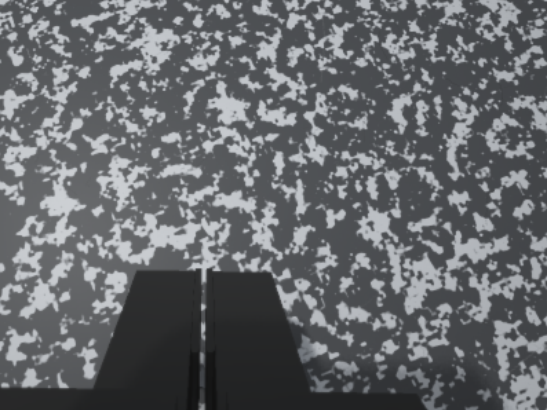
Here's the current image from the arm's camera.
Does the spot at pixel (108, 3) sit beyond the 47 cm mark from the camera?
=> Nope
What's the straight distance from the spot at pixel (178, 47) over to the spot at pixel (500, 25), in centimetres?
=> Roughly 13.4 cm
Distance between the spot at pixel (444, 319) and the spot at pixel (283, 105) please
[centimetres]
=> Roughly 9.5 cm
does the spot at pixel (283, 105) sit further than 28 cm away from the lens
=> Nope
Say the depth of the spot at pixel (503, 368). [centimetres]
=> Roughly 19.1 cm
Can you measure the spot at pixel (108, 3) to the spot at pixel (503, 368), in centimetres?
=> Roughly 19.8 cm
Say the depth of the spot at pixel (500, 25). [centimetres]
=> Roughly 22.3 cm
